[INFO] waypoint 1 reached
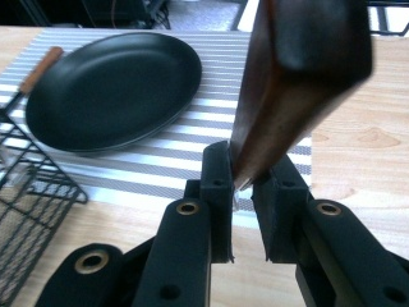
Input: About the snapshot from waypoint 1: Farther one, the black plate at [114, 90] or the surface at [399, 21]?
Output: surface at [399, 21]
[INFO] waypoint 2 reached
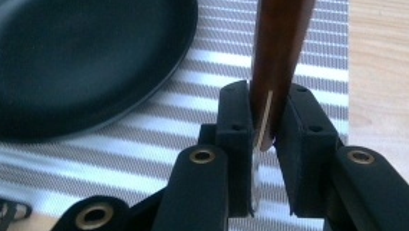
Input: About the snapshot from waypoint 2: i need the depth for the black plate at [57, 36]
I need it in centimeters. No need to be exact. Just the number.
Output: 28
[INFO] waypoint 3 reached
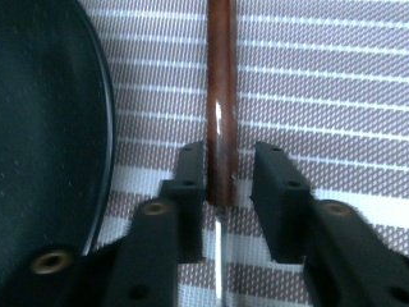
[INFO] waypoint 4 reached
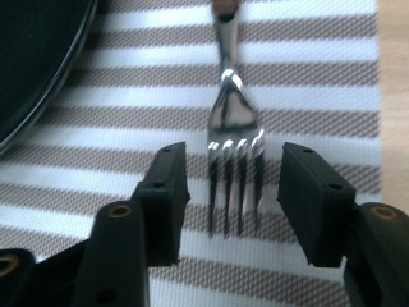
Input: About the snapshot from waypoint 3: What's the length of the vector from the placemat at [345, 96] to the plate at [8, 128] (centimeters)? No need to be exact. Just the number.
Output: 15
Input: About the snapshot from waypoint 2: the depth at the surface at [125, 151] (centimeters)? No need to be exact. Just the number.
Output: 23
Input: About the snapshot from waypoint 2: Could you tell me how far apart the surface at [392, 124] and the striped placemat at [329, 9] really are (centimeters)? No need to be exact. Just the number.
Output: 12
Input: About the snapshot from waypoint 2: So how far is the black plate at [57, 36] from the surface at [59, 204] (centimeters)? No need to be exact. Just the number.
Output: 14
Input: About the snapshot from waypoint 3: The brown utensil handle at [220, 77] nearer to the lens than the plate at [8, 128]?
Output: Yes
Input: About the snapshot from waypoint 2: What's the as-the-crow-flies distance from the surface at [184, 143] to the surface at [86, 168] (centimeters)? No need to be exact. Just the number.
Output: 7
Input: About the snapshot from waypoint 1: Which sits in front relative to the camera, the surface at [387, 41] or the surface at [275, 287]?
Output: surface at [275, 287]
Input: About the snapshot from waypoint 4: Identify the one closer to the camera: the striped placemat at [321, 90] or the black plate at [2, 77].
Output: striped placemat
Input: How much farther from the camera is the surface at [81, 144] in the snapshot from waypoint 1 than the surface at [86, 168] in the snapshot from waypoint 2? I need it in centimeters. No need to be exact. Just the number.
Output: 6
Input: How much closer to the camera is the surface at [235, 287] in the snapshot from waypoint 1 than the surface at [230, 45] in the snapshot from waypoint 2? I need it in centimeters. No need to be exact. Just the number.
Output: 6
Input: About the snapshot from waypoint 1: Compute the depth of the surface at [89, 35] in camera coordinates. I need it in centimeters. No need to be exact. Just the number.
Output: 47
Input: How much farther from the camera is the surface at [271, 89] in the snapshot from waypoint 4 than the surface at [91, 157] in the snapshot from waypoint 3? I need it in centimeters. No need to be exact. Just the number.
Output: 2
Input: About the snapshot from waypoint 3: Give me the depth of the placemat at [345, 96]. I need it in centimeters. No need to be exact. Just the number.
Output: 12
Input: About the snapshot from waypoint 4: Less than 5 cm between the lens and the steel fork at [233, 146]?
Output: No
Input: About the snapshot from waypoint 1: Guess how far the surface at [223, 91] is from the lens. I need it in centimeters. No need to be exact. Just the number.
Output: 34
